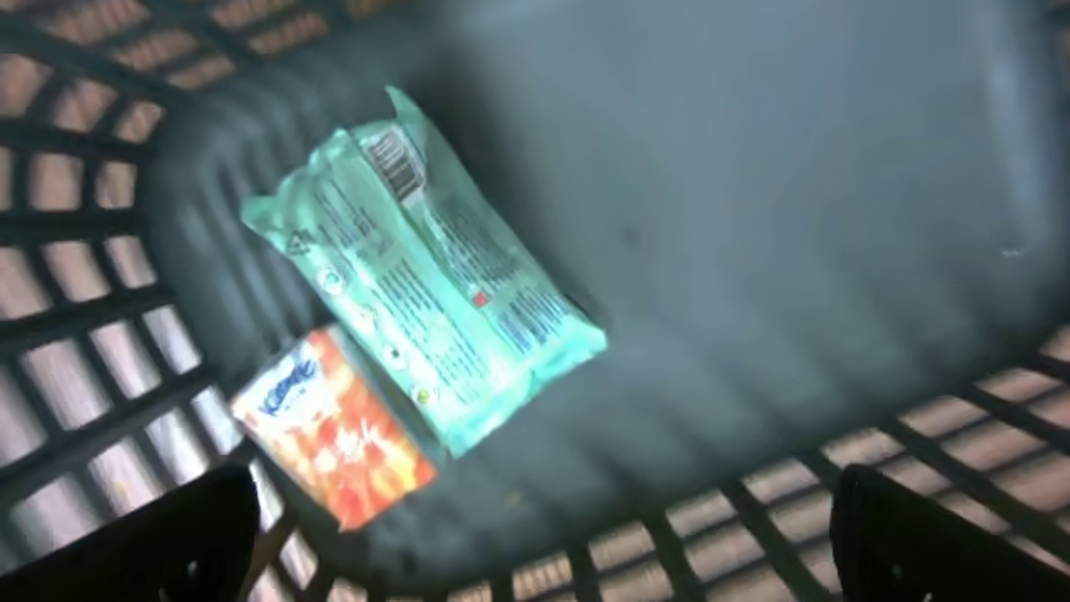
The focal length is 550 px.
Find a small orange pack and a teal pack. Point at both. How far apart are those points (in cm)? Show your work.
Small orange pack: pixel (336, 437), depth ≈ 21.1 cm
Teal pack: pixel (427, 270), depth ≈ 20.5 cm
Gap across the image ≈ 7.4 cm
Depth gap = 21.1 - 20.5 = 0.6 cm
Distance = sqrt(gap across the image^2 + depth gap^2) = sqrt(7.4^2 + 0.6^2) = 7.4 cm
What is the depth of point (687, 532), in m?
0.222
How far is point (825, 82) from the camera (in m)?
0.222
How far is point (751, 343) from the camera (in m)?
0.241
